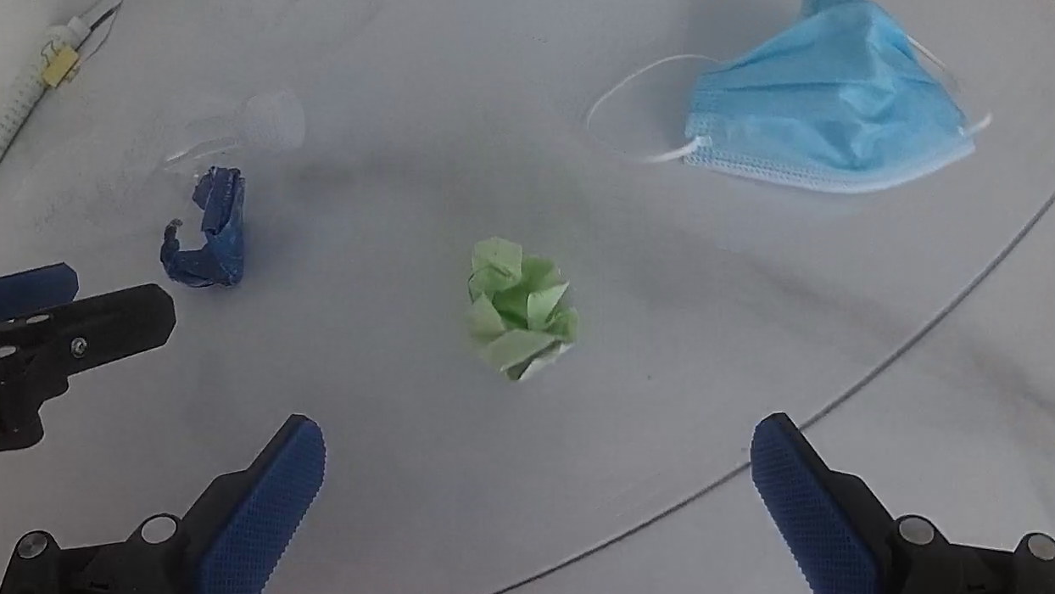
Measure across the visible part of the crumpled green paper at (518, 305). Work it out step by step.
Real span ≈ 3.3 cm
Endpoints: (468, 319), (568, 292)
Apparent span = √((568 - 468)² + (319 - 292)²) = 104 px
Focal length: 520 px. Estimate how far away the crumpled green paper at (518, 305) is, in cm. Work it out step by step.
Distance from the camera = focal length × real span / apparent span = 520 × 3.3 / 104 = 16.5 cm
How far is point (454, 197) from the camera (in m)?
0.219
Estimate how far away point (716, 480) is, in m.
0.157
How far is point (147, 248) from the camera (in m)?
0.240
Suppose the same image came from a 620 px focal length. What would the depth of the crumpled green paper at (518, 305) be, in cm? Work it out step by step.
Distance from the camera = focal length × real span / apparent span = 620 × 3.3 / 104 = 19.7 cm
